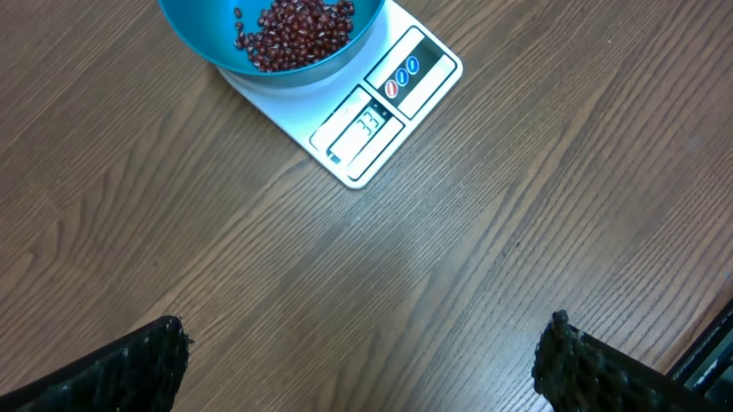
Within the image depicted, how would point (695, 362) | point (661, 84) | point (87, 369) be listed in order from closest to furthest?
point (87, 369) → point (695, 362) → point (661, 84)

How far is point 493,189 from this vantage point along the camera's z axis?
1.097 feet

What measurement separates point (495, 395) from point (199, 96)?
1.246 feet

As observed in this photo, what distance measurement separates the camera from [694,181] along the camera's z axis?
0.331 m

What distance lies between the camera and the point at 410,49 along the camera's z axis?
12.89 inches

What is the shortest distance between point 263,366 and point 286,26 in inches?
11.37

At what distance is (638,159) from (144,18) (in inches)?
19.11

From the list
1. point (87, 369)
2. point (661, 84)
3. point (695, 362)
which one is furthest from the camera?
point (661, 84)

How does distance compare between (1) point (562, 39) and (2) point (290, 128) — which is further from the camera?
(1) point (562, 39)

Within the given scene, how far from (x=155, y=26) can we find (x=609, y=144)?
1.459 feet

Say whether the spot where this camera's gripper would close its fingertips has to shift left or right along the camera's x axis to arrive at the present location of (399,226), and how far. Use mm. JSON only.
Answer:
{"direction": "right", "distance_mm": 28}

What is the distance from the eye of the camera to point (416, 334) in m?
0.324

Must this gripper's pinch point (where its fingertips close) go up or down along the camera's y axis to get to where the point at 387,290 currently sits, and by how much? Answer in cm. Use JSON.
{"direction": "down", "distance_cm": 3.9}

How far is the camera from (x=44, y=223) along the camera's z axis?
343mm

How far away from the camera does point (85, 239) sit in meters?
0.340

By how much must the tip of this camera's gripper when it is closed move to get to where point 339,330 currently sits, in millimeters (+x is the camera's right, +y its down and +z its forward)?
(-24, 74, 231)

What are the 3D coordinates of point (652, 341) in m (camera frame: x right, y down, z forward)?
(0.246, 0.116, 0.318)

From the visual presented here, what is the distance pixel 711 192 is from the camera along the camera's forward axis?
32.9 cm

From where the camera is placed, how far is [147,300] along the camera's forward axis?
333 mm

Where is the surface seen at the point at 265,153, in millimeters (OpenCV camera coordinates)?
(-95, -49, 343)

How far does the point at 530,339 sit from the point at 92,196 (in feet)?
1.373

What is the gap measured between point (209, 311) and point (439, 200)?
228 millimetres

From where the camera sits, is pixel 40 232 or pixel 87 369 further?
pixel 40 232

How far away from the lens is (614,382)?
0.068 meters

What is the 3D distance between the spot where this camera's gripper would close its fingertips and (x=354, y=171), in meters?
0.237

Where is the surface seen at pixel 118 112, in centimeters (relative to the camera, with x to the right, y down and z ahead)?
(-23.8, -9.0, 35.2)

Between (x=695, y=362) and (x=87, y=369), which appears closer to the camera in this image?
(x=87, y=369)
